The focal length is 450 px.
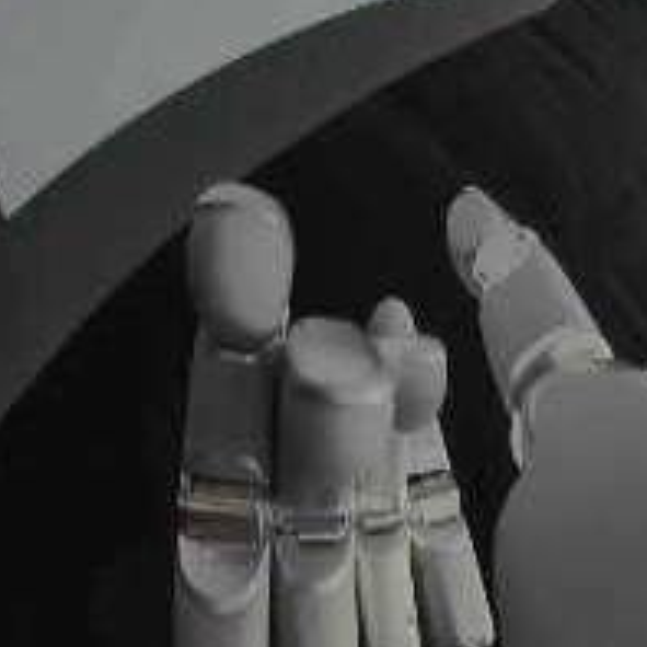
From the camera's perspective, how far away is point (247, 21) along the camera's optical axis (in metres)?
0.233

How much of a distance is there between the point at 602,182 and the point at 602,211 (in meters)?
0.096

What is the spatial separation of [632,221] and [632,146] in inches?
11.89

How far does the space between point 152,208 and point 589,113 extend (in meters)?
1.269

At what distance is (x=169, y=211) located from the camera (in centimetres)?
31.4

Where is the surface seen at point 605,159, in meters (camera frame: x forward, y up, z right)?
(1.047, 0.405, 0.756)

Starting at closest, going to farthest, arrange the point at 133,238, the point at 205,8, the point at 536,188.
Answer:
the point at 205,8, the point at 133,238, the point at 536,188

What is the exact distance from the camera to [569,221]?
90.9cm

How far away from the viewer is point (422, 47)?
44.8cm

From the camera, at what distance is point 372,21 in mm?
340

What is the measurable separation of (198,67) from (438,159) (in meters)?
0.717

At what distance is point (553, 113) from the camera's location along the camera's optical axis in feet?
3.425

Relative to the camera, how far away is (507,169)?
0.913 meters

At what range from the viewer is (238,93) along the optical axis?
0.287 meters

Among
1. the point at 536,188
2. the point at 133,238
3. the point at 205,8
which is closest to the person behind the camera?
the point at 205,8

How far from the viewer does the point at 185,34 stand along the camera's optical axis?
207 millimetres

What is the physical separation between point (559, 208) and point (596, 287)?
0.572 feet

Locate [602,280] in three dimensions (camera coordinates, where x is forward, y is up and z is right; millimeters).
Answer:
(874, 97, 626)

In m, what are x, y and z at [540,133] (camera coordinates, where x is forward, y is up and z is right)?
(0.996, 0.406, 0.514)

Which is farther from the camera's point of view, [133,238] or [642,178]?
[642,178]

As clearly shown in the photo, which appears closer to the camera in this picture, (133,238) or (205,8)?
(205,8)

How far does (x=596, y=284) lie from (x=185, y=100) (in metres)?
0.916
